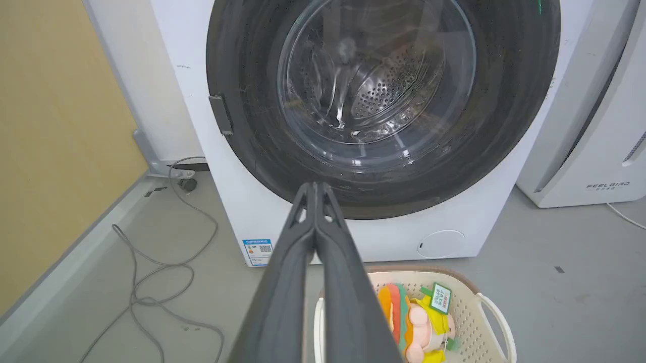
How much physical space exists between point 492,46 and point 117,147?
43.38 inches

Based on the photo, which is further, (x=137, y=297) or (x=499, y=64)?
(x=137, y=297)

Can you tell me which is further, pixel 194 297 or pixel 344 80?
pixel 194 297

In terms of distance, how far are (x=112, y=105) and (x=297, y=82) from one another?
815 millimetres

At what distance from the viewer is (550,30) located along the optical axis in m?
0.290

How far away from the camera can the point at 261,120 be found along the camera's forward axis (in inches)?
15.81

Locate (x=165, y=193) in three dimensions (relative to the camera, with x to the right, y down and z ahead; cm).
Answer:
(-63.6, 7.8, 101.5)

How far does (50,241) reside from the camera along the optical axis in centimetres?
65.1

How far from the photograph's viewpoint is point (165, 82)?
34.48 inches

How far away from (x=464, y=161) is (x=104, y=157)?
1053 millimetres

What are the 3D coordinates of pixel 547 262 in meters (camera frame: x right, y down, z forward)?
(0.608, 0.236, 0.624)

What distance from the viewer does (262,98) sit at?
388 mm

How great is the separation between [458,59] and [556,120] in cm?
54.7

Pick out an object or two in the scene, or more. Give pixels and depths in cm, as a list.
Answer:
- door (242, 76): 35.4 cm

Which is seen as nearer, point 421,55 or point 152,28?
point 421,55

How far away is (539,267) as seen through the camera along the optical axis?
61.5 cm

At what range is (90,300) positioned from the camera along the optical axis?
0.645 metres

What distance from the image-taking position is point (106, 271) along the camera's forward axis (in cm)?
71.7
